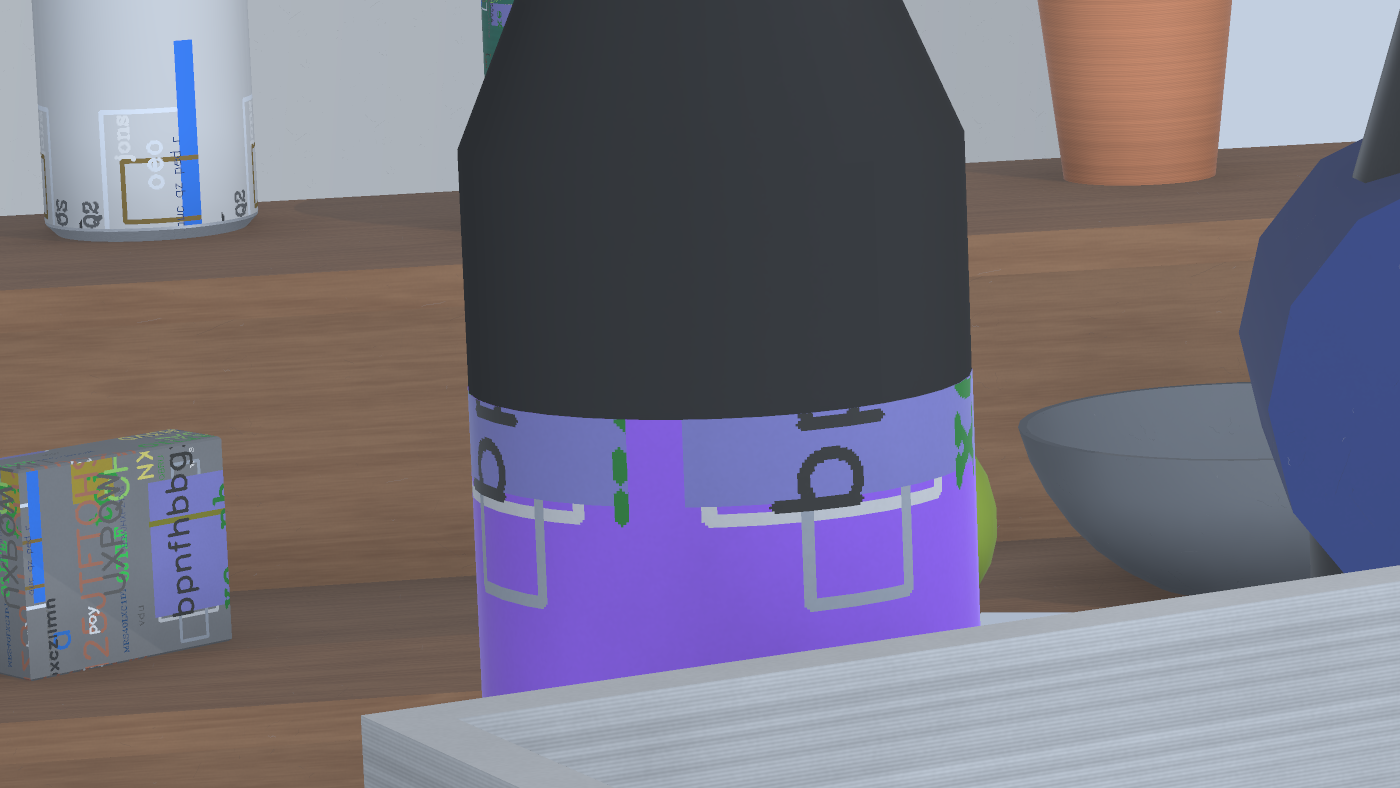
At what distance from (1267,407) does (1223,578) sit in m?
0.72

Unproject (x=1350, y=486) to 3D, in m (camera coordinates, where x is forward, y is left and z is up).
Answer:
(1.072, -0.135, -0.019)

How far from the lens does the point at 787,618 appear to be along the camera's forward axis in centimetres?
74.8

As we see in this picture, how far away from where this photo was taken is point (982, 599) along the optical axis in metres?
1.82

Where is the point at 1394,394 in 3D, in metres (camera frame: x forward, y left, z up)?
(1.069, -0.143, 0.000)

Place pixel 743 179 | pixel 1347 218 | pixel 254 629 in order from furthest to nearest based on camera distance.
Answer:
pixel 254 629 → pixel 1347 218 → pixel 743 179

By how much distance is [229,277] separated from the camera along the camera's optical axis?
1.67m

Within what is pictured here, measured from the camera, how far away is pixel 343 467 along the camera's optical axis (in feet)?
6.19

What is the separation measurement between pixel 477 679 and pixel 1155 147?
311 millimetres

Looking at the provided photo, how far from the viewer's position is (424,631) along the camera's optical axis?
180.3cm

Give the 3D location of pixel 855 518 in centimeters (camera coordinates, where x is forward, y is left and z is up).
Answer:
(75.0, -2.3, -1.8)

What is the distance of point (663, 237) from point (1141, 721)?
0.320 ft

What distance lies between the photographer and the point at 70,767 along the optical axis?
189.0 centimetres

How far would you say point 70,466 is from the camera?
1.75m

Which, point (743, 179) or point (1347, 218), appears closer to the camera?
point (743, 179)

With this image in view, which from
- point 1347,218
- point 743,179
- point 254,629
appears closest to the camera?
point 743,179

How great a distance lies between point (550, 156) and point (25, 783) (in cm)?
117.8

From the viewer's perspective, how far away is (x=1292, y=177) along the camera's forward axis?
5.986 ft

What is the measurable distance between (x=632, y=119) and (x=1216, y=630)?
0.11 meters

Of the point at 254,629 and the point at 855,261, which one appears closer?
the point at 855,261

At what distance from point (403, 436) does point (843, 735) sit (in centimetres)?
117.6

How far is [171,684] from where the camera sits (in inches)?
68.21
